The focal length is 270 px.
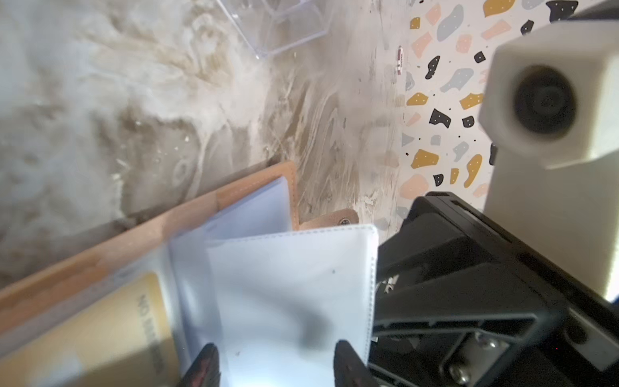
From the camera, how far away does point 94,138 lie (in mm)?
62

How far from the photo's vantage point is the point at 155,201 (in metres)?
0.078

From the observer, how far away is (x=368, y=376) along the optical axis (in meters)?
0.077

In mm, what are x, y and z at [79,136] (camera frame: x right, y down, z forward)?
(-55, -13, 59)

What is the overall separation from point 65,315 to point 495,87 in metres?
0.138

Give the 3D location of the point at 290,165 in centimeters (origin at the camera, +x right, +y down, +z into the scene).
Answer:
(-1.2, -1.4, 15.2)

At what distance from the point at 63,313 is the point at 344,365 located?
0.249 ft

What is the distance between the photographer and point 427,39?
616mm

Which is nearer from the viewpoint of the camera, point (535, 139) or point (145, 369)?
point (145, 369)

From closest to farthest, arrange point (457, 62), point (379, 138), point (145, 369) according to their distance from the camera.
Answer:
point (145, 369)
point (379, 138)
point (457, 62)

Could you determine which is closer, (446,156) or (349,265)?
(349,265)

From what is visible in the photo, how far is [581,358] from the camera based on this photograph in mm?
102

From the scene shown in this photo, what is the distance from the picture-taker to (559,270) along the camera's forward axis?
117mm

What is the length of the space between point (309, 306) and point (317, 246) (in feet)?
0.069

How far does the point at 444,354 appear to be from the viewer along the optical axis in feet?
0.381

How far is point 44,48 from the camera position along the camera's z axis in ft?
0.172

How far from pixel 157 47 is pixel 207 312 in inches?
3.11
